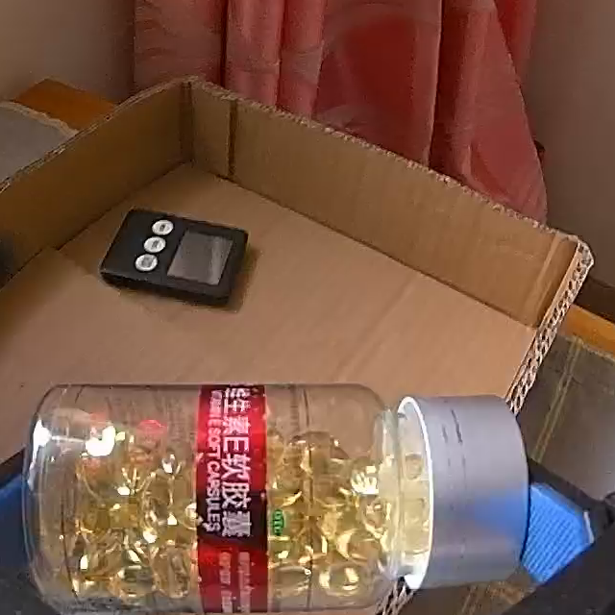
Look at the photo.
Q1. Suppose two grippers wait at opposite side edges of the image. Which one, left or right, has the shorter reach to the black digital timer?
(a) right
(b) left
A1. b

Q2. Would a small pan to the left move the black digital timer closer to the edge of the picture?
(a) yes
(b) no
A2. b

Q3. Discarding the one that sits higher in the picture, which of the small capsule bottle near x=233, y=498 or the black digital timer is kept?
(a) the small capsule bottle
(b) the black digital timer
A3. a

